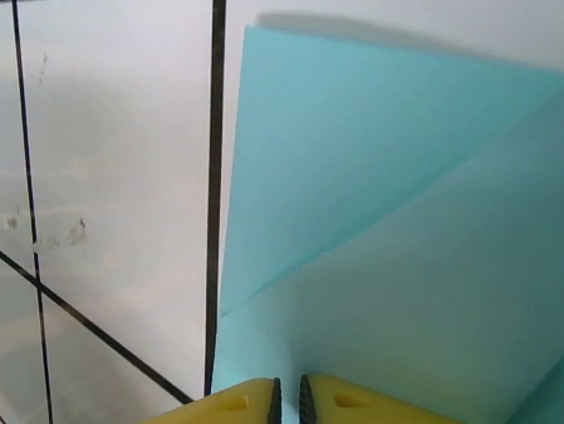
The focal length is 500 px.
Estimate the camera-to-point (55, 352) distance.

From the viewpoint of this photo, point (55, 352) is 18.4 cm away.

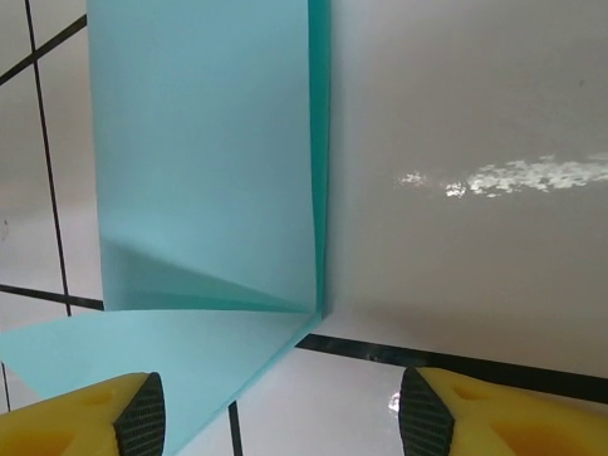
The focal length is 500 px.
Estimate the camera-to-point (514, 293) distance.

From the viewpoint of this photo, point (514, 293) is 8.4 cm away.

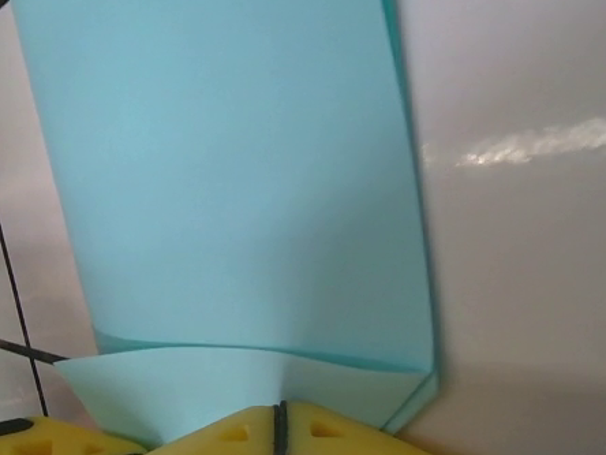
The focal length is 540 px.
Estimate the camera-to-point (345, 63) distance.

From the viewpoint of this photo, point (345, 63) is 7.4 cm away.

